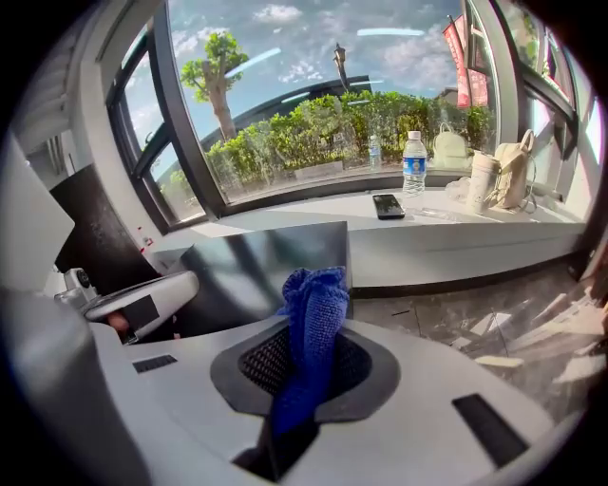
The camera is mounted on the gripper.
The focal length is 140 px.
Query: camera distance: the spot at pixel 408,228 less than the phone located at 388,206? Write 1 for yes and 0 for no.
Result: 1
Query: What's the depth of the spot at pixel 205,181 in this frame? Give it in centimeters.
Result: 69.9 centimeters
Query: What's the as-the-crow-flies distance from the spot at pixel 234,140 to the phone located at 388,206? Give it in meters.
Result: 0.797 meters
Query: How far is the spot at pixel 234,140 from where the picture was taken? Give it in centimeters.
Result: 60.7 centimeters
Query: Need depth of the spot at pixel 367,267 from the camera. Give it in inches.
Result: 18.2 inches
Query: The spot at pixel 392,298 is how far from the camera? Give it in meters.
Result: 0.568 meters
